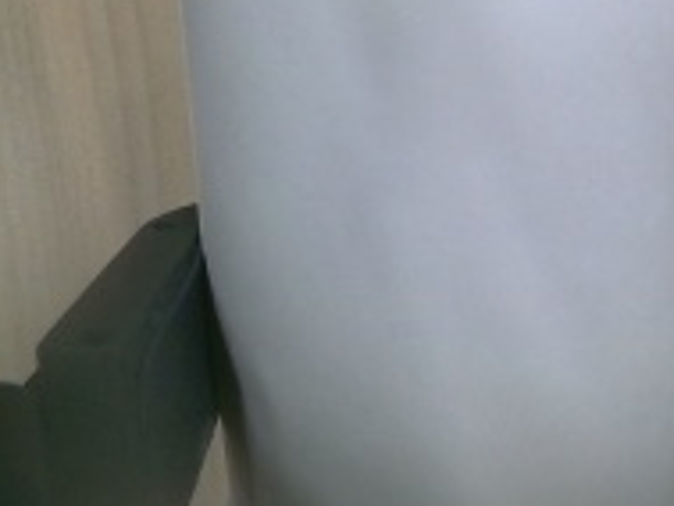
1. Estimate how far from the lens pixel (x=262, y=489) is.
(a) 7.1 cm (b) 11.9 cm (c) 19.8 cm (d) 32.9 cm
(a) 7.1 cm
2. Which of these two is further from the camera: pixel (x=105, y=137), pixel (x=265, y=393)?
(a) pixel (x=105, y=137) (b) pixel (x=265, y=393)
(a) pixel (x=105, y=137)
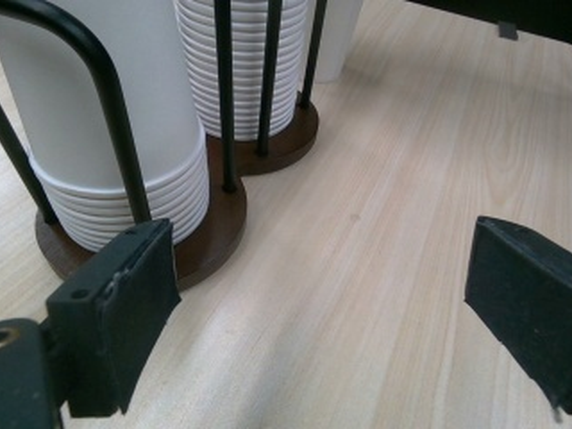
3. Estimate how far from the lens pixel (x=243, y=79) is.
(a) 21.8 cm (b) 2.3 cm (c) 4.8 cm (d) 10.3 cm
(a) 21.8 cm
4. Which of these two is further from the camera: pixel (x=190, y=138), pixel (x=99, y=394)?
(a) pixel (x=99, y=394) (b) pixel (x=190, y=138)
(b) pixel (x=190, y=138)
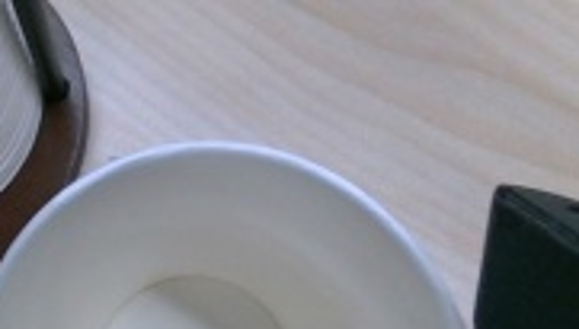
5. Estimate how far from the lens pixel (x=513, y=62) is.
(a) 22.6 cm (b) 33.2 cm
(a) 22.6 cm
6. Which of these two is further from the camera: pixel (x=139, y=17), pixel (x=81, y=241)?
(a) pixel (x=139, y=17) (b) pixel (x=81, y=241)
(a) pixel (x=139, y=17)
